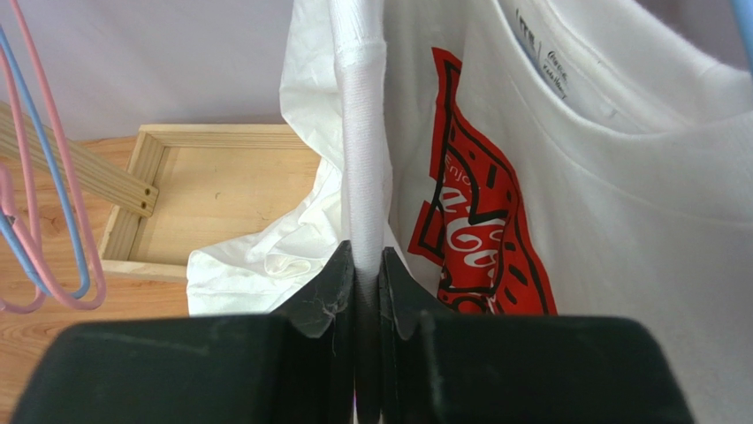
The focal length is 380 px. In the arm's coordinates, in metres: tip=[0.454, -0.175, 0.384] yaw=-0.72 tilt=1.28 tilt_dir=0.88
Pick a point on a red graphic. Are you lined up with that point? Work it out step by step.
Red graphic: pixel (469, 238)
Where the gripper would land if lowered straight down: (370, 254)
Gap right in the image: about 0.066 m
Gap up in the image: about 0.064 m
Image right, in the arm's axes = (cos(yaw), sin(yaw)) = (cos(-0.72), sin(-0.72)) = (0.752, -0.659)
Image up, in the arm's axes = (-sin(yaw), cos(yaw)) = (0.659, 0.752)
Move = gap right * image right + gap up * image up = 0.066 * (0.752, -0.659) + 0.064 * (0.659, 0.752) = (0.092, 0.005) m
New position = tip + move = (0.454, -0.175) + (0.092, 0.005) = (0.546, -0.170) m
Distance to move = sqrt(0.092^2 + 0.005^2) = 0.092 m
Lined up (within 0.02 m)? 0.092 >= 0.02, so no
